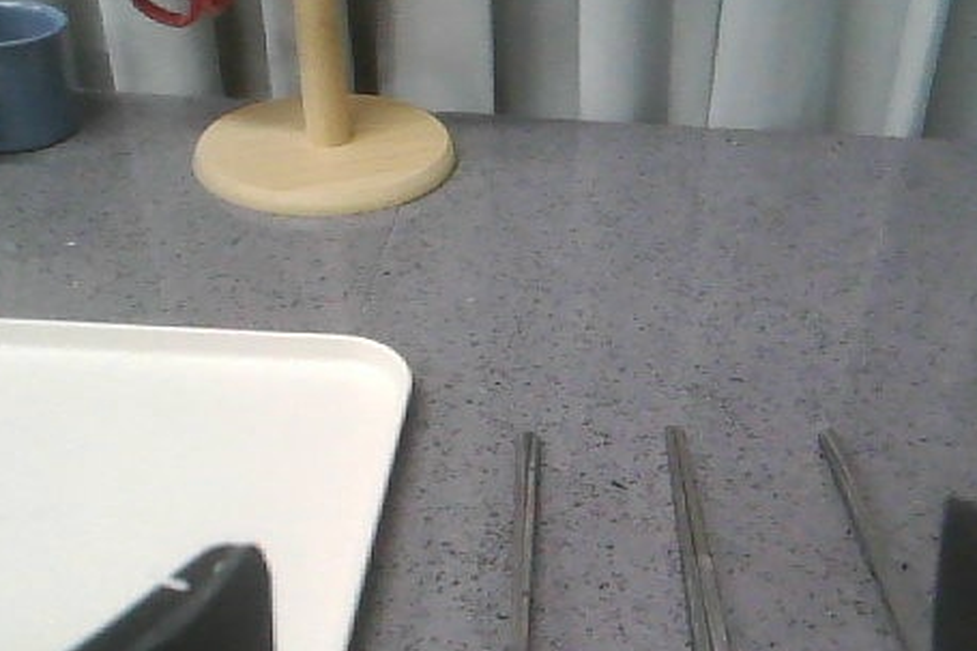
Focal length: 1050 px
the white plate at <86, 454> depth = 0.408 m
the white plate L-R distance from jaws = Left by 0.199 m
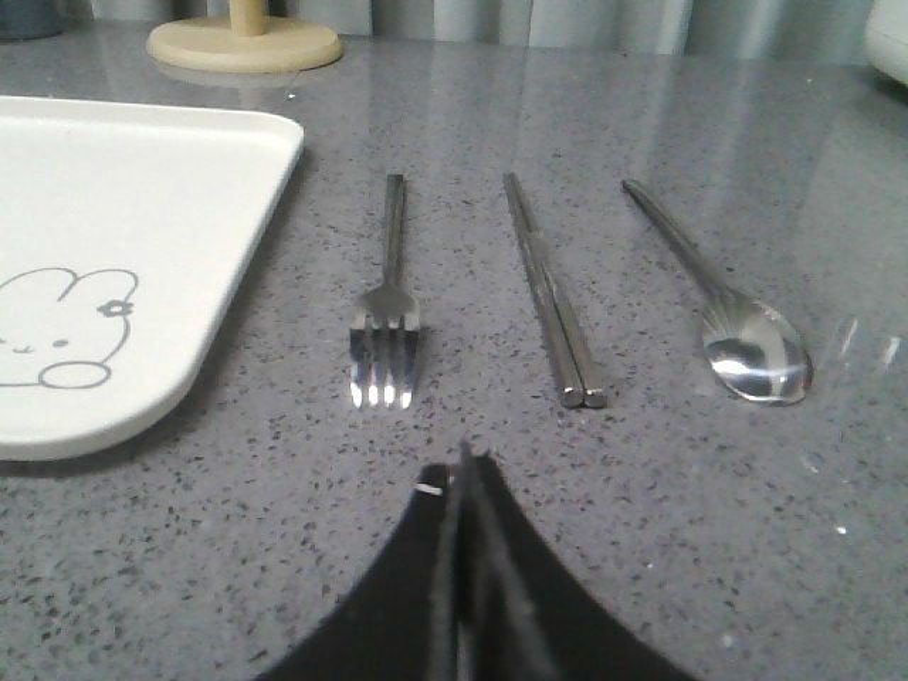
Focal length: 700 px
the fork at <386, 318> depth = 0.235 m
the white plate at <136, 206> L-R distance from jaws = Left by 0.145 m
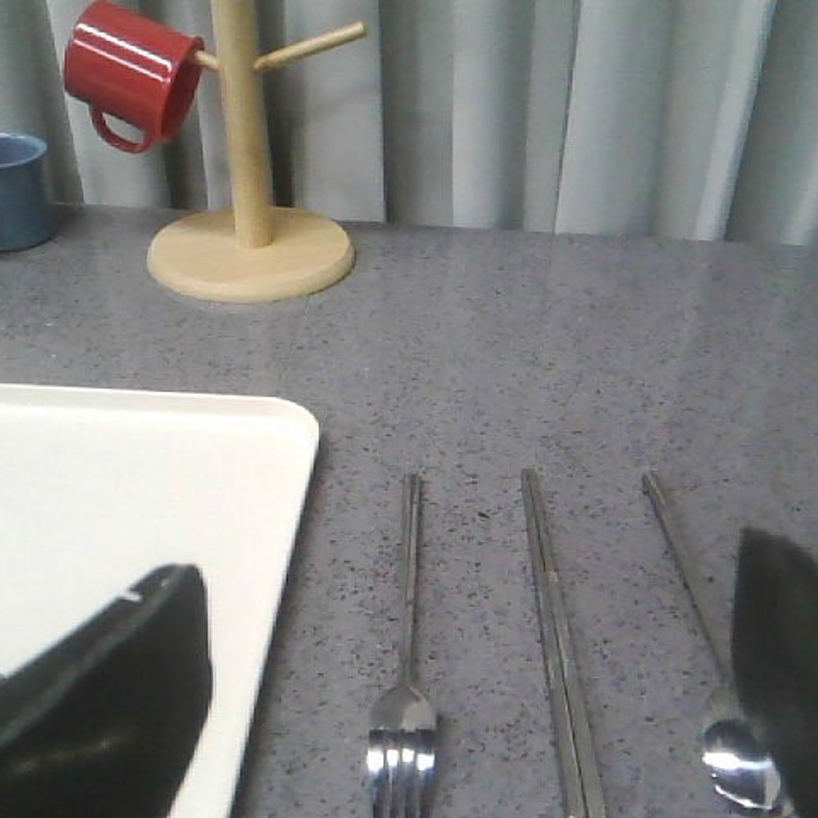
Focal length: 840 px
the white plate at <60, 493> depth = 0.409 m
the white plate L-R distance from jaws = Left by 0.199 m
